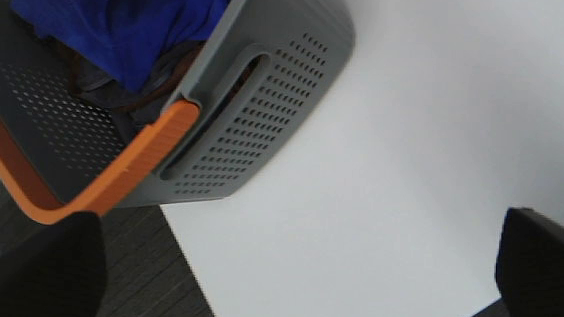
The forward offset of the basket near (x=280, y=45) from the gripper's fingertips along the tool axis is 24 cm.
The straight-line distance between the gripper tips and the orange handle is 20 cm.
